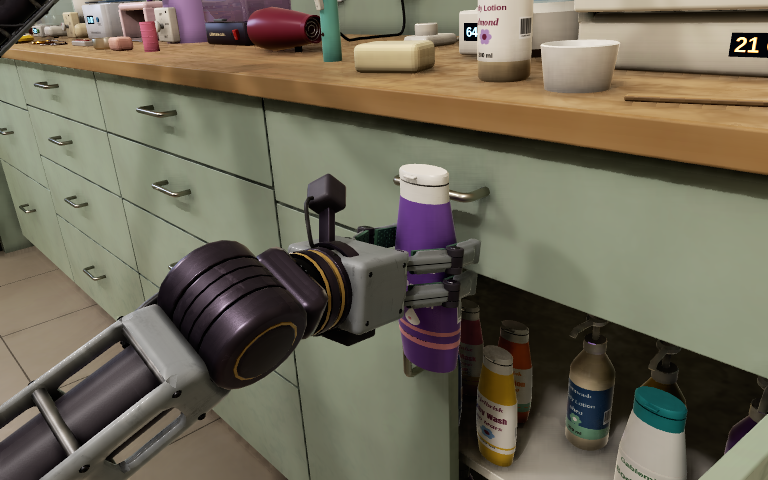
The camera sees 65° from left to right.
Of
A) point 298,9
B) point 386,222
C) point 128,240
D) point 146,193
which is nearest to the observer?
point 386,222

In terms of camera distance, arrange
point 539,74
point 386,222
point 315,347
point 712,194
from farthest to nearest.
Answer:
point 315,347
point 386,222
point 539,74
point 712,194

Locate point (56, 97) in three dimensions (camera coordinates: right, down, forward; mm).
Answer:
(-874, -380, 1610)

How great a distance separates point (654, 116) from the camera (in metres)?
0.436

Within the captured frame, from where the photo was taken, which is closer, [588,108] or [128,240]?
[588,108]

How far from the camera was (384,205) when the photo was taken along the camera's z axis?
72.1cm

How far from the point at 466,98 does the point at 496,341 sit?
0.602 m

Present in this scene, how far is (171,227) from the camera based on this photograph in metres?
1.263

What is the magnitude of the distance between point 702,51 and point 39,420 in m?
0.642

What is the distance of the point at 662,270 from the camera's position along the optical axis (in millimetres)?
485

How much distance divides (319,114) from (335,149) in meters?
0.049

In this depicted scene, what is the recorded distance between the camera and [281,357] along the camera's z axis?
0.397 metres

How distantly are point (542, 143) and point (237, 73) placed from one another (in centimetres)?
48.8

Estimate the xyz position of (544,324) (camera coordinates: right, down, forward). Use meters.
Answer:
(0.293, 0.154, 1.103)

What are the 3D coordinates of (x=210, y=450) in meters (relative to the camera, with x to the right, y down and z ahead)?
(-0.407, 0.494, 1.416)

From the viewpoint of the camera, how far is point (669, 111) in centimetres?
45.0

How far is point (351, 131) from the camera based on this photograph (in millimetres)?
727

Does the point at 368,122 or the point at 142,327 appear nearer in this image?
the point at 142,327

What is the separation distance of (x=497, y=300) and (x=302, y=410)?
433 millimetres

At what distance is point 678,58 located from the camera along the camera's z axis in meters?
0.617

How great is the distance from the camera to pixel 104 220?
1.613m

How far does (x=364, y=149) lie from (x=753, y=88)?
396 millimetres

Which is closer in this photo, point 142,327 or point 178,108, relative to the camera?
point 142,327
